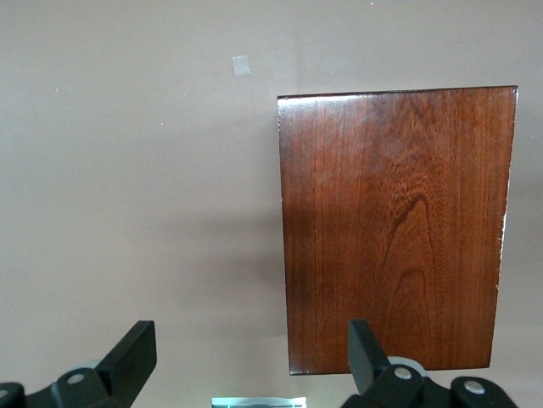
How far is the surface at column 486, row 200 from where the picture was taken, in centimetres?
37.0cm
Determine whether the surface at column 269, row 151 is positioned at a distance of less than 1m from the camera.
yes
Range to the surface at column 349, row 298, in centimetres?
39.8cm
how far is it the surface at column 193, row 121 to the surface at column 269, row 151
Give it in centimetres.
14.0cm
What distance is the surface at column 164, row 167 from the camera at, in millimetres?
579mm
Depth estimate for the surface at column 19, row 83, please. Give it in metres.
0.555m
